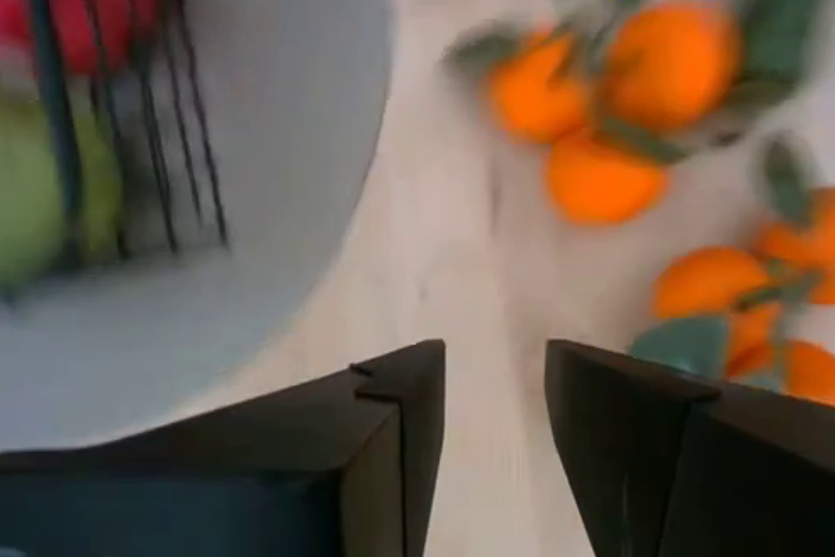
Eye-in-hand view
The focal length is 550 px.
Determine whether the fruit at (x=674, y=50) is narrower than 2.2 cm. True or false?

False.

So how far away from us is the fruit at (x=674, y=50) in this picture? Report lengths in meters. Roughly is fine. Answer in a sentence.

The estimated depth of the fruit at (x=674, y=50) from the camera is 0.20 m.

